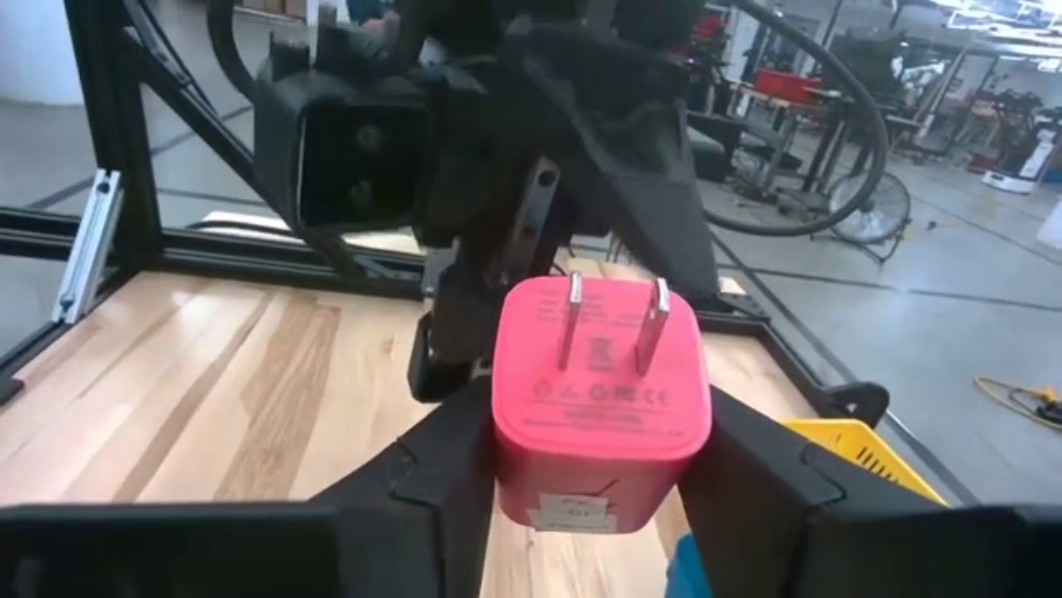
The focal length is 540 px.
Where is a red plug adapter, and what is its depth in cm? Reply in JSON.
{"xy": [603, 404], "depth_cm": 8.4}
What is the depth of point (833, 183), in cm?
434.3
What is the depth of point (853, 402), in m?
0.55
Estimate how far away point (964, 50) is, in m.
4.29
